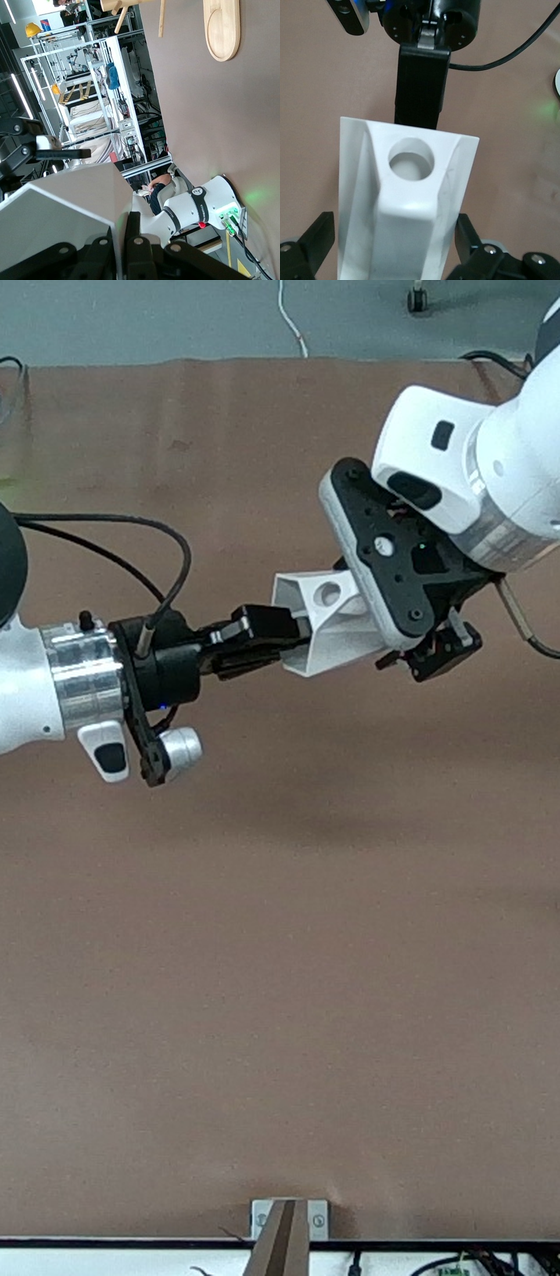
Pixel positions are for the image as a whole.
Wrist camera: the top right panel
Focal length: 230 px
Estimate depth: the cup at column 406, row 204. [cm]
~10.0 cm
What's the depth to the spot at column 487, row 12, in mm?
~748 mm
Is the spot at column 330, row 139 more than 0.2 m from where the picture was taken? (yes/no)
Yes
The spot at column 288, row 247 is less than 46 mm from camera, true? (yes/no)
No
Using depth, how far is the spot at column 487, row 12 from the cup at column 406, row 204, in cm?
~81.8 cm
